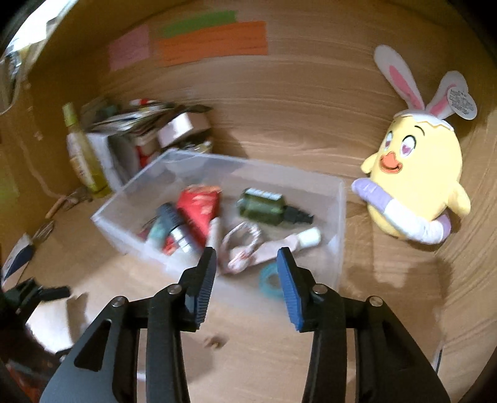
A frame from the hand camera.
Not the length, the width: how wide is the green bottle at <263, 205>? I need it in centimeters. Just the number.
4.0
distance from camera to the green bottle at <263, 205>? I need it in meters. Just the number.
0.230
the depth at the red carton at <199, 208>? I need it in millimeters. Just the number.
252
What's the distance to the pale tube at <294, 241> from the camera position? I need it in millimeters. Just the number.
209
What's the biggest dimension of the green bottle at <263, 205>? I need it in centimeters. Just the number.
9.7
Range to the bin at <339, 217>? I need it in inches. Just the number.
6.4
